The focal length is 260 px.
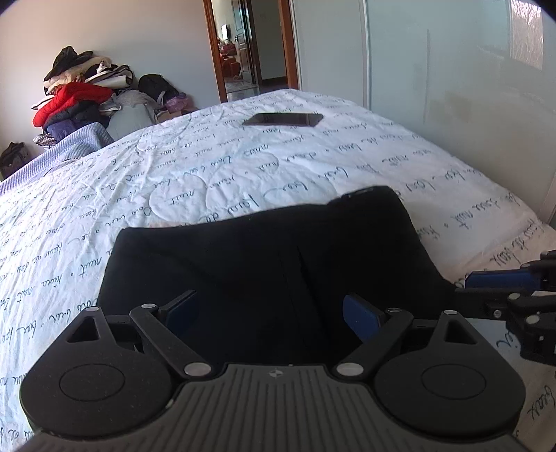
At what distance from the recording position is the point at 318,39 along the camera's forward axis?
3.409 feet

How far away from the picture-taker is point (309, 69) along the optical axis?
126.8 centimetres

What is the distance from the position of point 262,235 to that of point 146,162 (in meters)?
0.352

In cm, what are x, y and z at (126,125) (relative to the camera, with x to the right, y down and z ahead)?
(-116.4, -83.6, 165.8)

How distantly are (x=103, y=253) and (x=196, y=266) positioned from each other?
0.154 m

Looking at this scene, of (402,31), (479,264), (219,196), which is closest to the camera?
(479,264)

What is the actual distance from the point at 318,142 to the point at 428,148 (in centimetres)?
17.9

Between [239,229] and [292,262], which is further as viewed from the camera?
[239,229]

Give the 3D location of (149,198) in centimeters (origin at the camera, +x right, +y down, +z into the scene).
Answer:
(-17.8, -4.8, 33.6)

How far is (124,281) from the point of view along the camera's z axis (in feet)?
0.668

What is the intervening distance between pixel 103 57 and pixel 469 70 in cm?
264.2

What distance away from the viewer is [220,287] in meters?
0.187

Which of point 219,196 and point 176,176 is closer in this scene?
point 219,196

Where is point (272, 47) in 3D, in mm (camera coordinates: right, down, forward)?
(-38, -2891, 3307)

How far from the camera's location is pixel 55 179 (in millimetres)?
513

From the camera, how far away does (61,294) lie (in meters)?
0.219

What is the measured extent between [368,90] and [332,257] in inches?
35.87

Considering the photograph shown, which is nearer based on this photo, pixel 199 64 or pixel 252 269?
pixel 252 269

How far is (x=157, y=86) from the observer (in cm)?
188.9

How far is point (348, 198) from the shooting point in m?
0.232

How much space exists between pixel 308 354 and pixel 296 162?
0.267m

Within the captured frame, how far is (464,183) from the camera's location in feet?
0.871

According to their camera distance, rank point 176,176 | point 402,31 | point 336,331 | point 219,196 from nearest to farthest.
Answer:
point 336,331 < point 219,196 < point 176,176 < point 402,31
